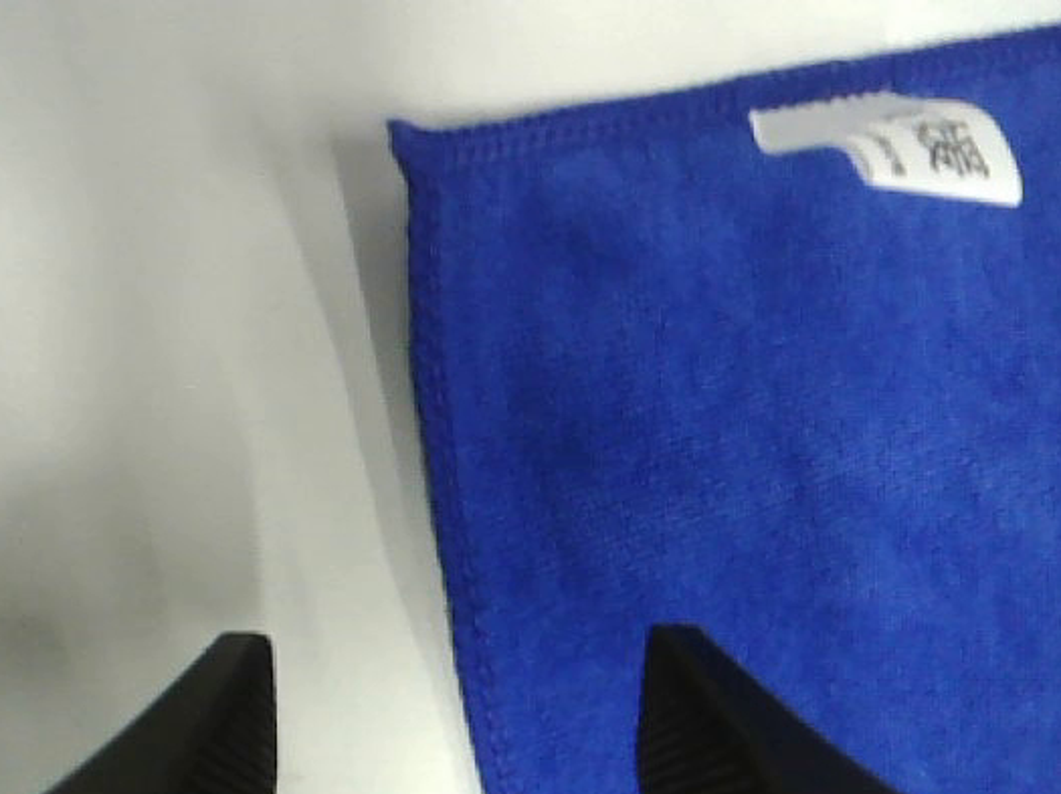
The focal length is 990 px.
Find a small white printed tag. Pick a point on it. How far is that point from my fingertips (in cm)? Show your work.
Where the fingertips would meet: pixel (454, 702), depth ~ 12.1 cm
Small white printed tag: pixel (932, 146), depth ~ 16.0 cm
Forward = object depth - fingertip depth = 16.0 - 12.1 = 3.9 cm
Right of the fingertips ~ 7.6 cm
Down from the fingertips ~ -7.9 cm
Total distance = sqrt(forward**2 + right**2 + down**2) = sqrt(3.9**2 + 7.6**2 + (-7.9)**2) = 11.6 cm
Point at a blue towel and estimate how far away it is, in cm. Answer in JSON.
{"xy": [748, 394], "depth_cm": 16.3}
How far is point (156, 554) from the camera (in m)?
0.144
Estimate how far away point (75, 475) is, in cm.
13.9
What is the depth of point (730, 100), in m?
0.155
